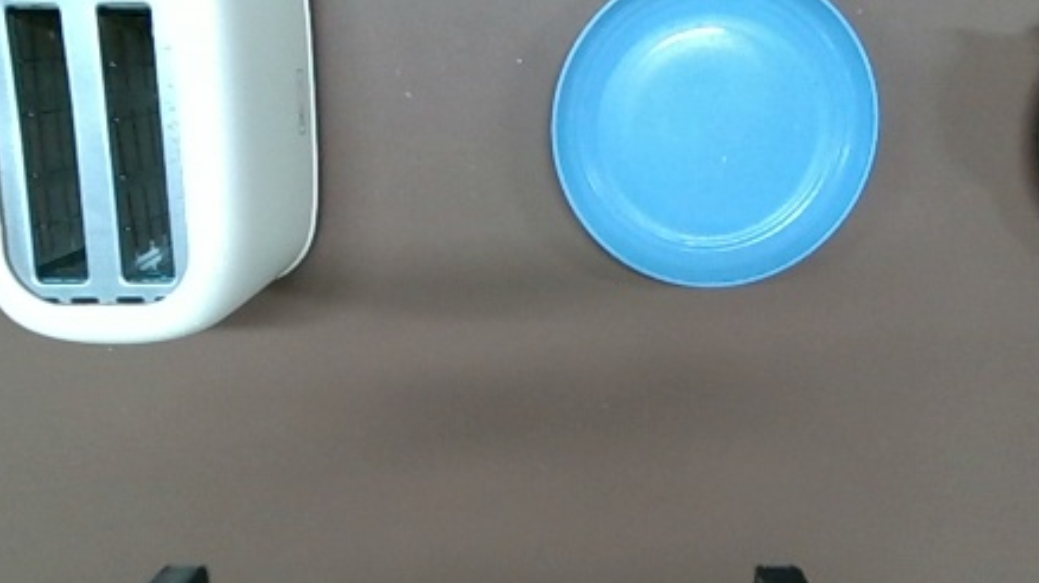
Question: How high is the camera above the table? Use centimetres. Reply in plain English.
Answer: The camera is at 58.5cm.

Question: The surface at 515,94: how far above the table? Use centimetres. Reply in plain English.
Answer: Its height is 0.0cm.

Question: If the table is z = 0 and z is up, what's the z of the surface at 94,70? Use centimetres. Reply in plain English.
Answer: It's 16.0cm up.

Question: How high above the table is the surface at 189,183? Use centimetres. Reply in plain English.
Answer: Its height is 16.4cm.

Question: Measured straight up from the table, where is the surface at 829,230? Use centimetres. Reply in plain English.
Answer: It's 2.4cm up.

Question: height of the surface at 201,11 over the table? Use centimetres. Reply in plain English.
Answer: It's 16.1cm up.

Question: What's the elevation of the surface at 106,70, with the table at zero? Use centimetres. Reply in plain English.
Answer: It's 15.4cm up.

